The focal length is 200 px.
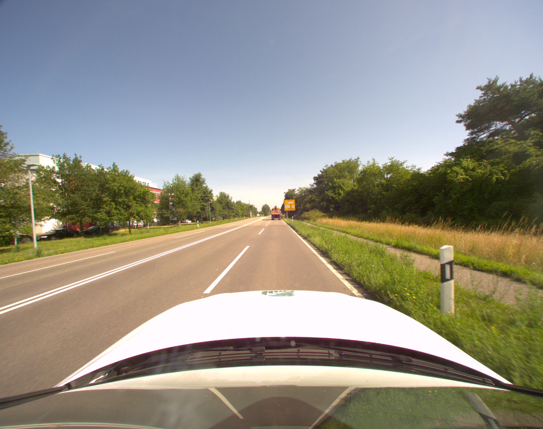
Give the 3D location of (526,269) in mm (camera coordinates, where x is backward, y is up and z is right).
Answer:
(-4618, -1261, 5708)

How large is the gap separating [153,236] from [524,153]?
33088 millimetres

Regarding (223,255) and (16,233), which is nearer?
(223,255)

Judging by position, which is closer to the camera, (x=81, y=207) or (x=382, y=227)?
(x=382, y=227)

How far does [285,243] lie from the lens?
1095 cm

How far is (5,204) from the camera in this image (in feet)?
45.7

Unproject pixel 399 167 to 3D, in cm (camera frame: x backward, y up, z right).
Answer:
(-2861, 643, 1753)

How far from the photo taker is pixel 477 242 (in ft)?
21.8

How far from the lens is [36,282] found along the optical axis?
5.01m

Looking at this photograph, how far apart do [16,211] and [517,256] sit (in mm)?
25073

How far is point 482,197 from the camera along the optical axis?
1829 cm

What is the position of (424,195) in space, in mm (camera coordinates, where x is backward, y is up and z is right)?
(-24094, 2029, 17662)

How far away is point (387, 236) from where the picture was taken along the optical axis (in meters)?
10.2

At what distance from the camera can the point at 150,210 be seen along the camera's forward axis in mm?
29856

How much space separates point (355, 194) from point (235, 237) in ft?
88.9

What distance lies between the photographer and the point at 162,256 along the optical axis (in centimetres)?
769

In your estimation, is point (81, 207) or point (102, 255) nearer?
point (102, 255)

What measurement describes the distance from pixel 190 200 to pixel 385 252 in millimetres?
44179

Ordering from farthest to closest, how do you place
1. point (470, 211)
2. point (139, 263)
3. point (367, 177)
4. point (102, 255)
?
1. point (367, 177)
2. point (470, 211)
3. point (102, 255)
4. point (139, 263)

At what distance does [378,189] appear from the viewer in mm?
30912

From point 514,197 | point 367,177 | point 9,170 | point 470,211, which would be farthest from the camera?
point 367,177

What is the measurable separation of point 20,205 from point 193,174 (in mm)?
45413

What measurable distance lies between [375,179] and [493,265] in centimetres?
2834
